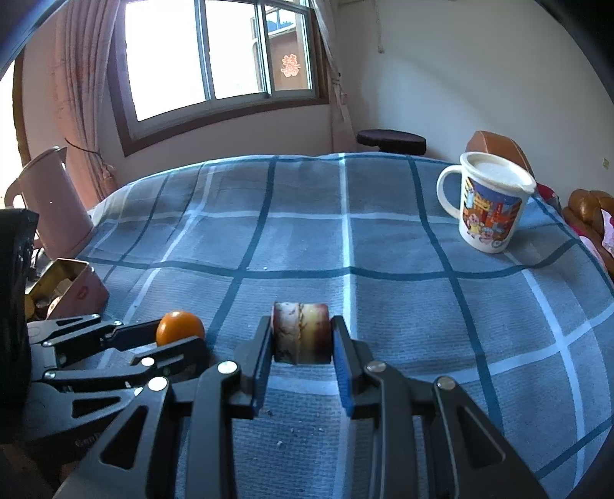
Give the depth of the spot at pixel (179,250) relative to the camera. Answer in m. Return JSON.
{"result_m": 0.256}

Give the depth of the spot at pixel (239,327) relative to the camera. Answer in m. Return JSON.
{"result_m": 0.174}

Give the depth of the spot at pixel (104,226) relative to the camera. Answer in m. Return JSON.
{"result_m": 0.353}

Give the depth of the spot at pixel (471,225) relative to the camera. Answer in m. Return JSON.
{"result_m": 0.212}

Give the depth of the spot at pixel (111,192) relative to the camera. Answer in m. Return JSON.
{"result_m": 0.767}

